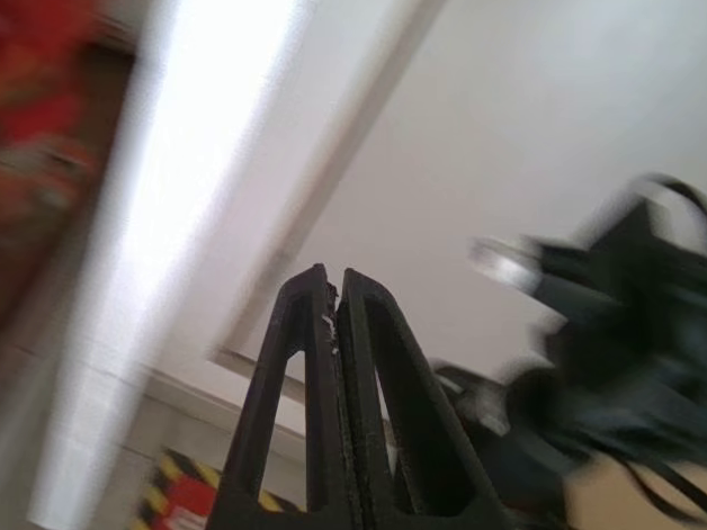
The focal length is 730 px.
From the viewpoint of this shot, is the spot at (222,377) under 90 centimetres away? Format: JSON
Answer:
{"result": false}
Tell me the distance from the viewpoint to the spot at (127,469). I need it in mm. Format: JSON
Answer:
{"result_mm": 1425}
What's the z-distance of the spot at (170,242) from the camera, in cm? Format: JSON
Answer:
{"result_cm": 16.9}
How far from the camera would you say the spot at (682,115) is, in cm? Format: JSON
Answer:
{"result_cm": 83.0}
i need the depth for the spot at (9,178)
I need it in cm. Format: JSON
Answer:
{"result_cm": 42.2}
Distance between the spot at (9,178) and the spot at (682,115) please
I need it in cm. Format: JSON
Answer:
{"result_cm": 69.1}
